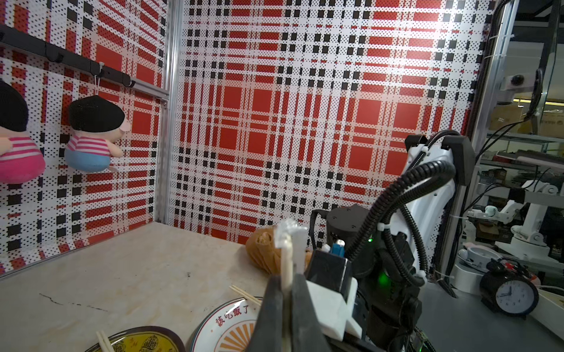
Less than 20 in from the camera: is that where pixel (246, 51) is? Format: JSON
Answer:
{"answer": false}
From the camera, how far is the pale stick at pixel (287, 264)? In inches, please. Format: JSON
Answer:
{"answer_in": 3.2}
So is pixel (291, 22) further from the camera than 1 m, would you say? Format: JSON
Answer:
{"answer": false}
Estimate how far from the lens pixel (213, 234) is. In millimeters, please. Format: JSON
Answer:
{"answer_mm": 782}
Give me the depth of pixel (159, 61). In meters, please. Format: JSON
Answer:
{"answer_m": 0.705}
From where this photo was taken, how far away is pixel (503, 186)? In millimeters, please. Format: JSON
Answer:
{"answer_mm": 551}
